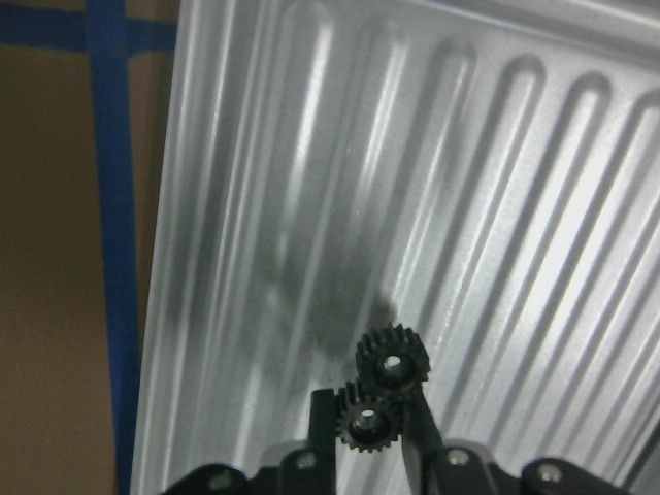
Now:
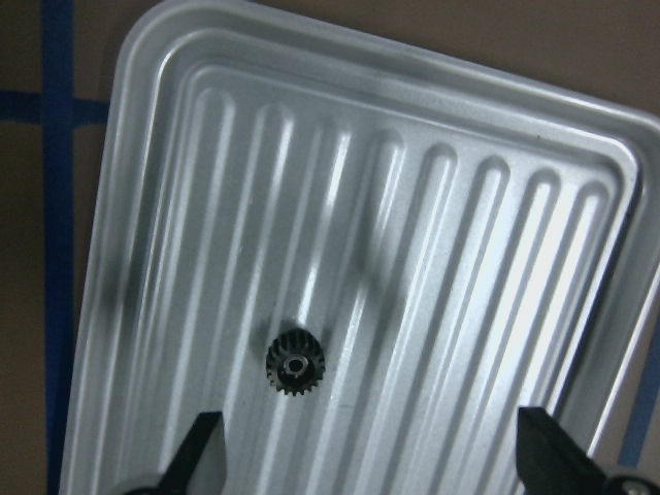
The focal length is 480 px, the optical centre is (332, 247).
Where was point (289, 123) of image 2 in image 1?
[400, 45]
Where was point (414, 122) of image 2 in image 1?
[560, 45]
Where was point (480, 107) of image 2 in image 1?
[647, 25]
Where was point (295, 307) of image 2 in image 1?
[394, 278]
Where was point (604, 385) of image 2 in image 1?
out of view
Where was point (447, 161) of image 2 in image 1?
[596, 97]
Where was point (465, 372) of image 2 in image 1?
[585, 348]
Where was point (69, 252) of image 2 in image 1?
[130, 212]
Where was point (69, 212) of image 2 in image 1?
[127, 165]
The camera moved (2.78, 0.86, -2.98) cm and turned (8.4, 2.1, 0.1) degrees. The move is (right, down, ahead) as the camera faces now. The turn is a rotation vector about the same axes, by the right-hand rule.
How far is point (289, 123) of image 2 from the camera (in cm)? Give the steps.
Same point in image 1: (400, 45)
Lens distortion: small
Corrected for the turn = (400, 45) rotated by (-8.4, -2.1, -0.1) degrees = (379, 124)
Shift in x = 379 - 289 = 90 px
Pixels from centre = 379 - 332 = 47 px
Depth = (focal length * move right - pixels from centre * move ahead) / shift = (480 * 2.78 - 47 * (-2.98)) / 90 = (1334.4 - (-140.06)) / 90 = 1474.46 / 90 = 16.4 cm
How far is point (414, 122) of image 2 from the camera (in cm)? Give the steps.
Same point in image 1: (560, 45)
Lens distortion: small
Corrected for the turn = (560, 45) rotated by (-8.4, -2.1, -0.1) degrees = (528, 126)
Shift in x = 528 - 414 = 114 px
Pixels from centre = 528 - 332 = 196 px
Depth = (focal length * move right - pixels from centre * move ahead) / shift = (480 * 2.78 - 196 * (-2.98)) / 114 = (1334.4 - (-584.08)) / 114 = 1918.48 / 114 = 16.8 cm
